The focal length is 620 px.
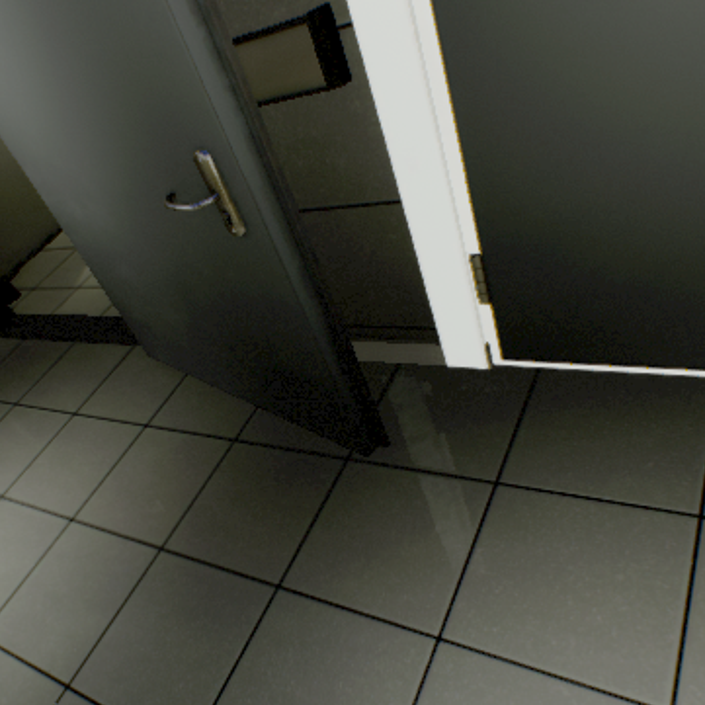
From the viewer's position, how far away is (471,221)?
1.90 m

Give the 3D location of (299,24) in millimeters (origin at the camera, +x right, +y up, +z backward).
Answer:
(-144, 813, -1657)

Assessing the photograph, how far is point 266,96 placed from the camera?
183cm

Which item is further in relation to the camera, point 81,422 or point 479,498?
point 81,422

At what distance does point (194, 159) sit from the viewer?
4.93 ft

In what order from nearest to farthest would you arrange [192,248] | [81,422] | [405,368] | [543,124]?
1. [543,124]
2. [192,248]
3. [405,368]
4. [81,422]

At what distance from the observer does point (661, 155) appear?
1574mm

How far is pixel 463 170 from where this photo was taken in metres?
1.79

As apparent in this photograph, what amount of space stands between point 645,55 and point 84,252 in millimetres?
2054

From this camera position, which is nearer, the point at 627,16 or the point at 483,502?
the point at 627,16

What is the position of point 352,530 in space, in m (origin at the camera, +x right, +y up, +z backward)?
(-0.01, -0.55, -1.86)

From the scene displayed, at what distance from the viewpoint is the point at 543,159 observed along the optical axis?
168 cm

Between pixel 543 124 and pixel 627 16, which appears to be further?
pixel 543 124

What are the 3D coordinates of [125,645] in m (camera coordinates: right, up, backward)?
(-0.69, -0.90, -1.76)

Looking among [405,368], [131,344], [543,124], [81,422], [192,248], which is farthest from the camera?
[131,344]

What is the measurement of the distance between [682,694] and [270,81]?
178 cm

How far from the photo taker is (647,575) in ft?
4.99

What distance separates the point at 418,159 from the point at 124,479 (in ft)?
5.22

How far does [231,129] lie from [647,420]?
1.38 m

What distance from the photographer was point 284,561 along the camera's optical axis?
72.5 inches

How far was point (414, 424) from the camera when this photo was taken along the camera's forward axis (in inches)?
83.7

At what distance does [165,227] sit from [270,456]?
864 mm

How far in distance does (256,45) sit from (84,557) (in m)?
1.73
